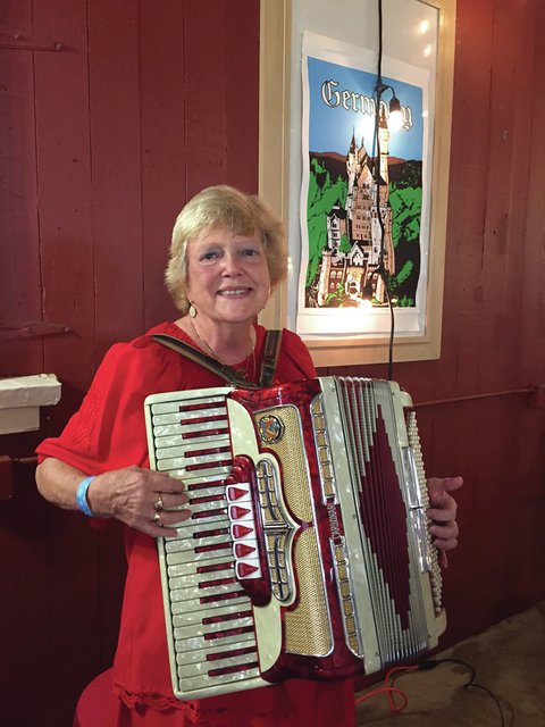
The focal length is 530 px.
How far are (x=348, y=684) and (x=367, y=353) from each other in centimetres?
116

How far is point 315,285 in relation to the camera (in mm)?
1908

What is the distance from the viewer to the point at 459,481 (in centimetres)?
121

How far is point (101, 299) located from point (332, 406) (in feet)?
2.79

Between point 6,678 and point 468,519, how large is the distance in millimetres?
1930

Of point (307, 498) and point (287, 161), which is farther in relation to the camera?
point (287, 161)

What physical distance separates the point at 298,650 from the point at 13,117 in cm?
137

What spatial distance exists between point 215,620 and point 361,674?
252 millimetres

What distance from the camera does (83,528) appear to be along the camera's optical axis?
151cm

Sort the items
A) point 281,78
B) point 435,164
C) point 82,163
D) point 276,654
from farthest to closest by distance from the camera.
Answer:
point 435,164
point 281,78
point 82,163
point 276,654

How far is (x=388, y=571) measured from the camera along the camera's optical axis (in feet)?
3.12

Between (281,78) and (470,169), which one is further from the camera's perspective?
(470,169)

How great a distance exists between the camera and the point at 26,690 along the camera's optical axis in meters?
1.47

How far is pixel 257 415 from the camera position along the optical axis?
92 cm

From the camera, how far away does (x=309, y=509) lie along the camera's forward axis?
89 cm

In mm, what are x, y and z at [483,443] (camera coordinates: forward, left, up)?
(2494, -992, -377)

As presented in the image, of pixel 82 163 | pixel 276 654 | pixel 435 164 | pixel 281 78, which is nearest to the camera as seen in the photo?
pixel 276 654

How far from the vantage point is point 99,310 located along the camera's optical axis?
4.89 ft

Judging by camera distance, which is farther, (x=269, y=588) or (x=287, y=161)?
(x=287, y=161)

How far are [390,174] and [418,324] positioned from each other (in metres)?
0.61

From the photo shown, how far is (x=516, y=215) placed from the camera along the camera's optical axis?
2.49 metres

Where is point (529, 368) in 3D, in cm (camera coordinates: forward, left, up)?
(266, -129, -3)

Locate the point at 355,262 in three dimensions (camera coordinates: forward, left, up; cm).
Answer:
(199, -31, 38)
